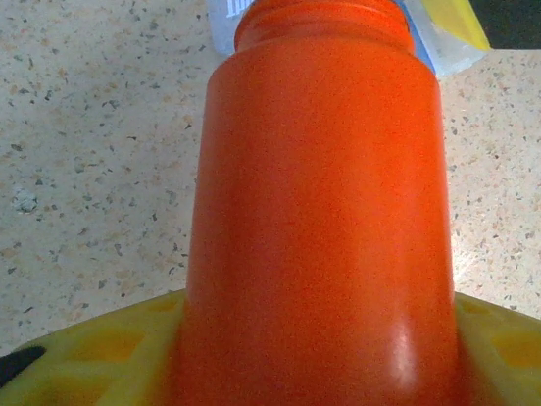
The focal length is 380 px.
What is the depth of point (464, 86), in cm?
19.6
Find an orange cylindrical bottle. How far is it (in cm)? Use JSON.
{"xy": [319, 303], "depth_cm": 5.5}
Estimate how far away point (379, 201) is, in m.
0.06
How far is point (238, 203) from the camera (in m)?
0.06
